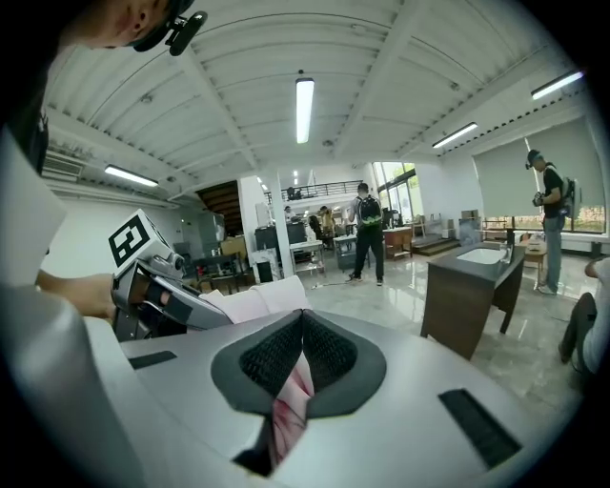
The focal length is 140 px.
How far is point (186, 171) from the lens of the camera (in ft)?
8.623

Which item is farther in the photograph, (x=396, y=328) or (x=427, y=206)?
(x=427, y=206)

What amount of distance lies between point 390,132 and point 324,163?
1.695 m

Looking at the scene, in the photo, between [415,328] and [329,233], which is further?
[329,233]

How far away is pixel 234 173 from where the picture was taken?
308.7 cm

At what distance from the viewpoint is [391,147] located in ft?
10.165

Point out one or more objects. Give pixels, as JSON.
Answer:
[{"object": "cabinet", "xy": [468, 285]}, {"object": "cloth", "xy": [289, 405]}]

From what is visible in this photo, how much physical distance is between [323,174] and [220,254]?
4.586 meters

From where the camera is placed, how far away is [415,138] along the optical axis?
8.317 ft

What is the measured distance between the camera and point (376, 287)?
218.2 centimetres

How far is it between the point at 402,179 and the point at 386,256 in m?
3.707

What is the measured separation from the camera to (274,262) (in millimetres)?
2906

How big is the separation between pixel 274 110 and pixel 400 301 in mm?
3227

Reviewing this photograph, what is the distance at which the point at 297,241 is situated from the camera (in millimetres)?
3600

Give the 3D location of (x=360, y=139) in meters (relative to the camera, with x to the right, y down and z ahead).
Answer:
(1.264, -2.288, 2.747)

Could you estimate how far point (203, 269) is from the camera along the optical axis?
3.367 meters

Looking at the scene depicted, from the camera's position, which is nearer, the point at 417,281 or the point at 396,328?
the point at 396,328

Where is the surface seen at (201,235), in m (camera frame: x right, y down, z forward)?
(-2.742, -0.136, 3.371)
